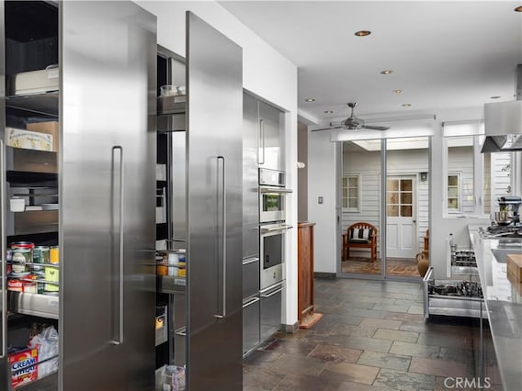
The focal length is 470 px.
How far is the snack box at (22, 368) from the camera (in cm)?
182.8
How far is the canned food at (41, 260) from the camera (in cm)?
191.9
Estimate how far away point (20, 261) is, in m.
1.88
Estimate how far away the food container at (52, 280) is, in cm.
182.2
